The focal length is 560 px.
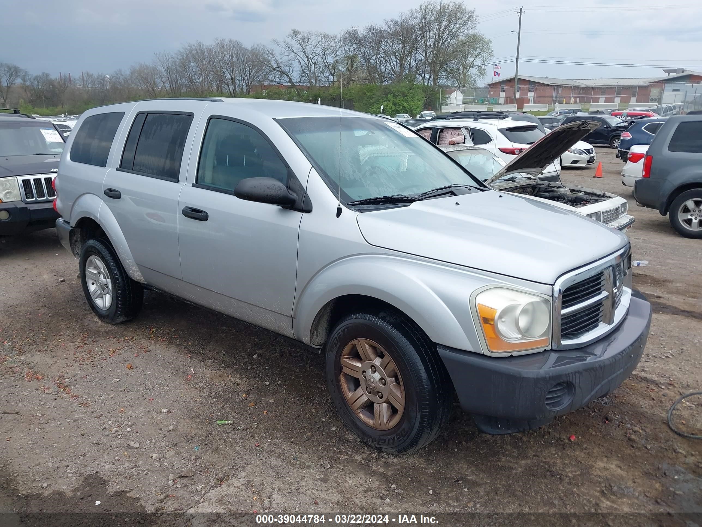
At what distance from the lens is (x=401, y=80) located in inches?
1133

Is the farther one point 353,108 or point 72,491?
point 353,108

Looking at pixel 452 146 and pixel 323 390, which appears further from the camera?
pixel 452 146

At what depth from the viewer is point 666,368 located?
13.6ft

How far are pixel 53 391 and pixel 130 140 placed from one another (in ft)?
6.74

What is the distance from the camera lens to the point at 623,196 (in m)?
12.7

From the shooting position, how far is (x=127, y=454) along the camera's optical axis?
127 inches

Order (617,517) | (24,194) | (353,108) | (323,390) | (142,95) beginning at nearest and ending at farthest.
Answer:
1. (617,517)
2. (323,390)
3. (353,108)
4. (24,194)
5. (142,95)

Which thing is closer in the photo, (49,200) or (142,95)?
(49,200)

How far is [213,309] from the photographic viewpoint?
13.4ft

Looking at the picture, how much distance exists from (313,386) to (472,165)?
4.33m

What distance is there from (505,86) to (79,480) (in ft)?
270

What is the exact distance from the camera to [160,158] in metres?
4.29

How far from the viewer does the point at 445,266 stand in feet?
9.04

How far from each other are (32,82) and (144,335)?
20.5 metres

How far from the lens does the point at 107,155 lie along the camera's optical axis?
4.81 meters

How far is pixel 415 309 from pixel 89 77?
16.3 m

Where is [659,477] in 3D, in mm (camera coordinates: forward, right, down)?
(2949, 1634, 1133)

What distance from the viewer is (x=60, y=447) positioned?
331 centimetres

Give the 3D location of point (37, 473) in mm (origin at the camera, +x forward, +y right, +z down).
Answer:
(3062, -1724, 1154)

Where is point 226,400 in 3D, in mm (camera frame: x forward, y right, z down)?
(3818, -851, 939)

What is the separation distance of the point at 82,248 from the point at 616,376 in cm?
455

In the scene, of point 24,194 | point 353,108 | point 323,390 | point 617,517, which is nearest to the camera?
point 617,517
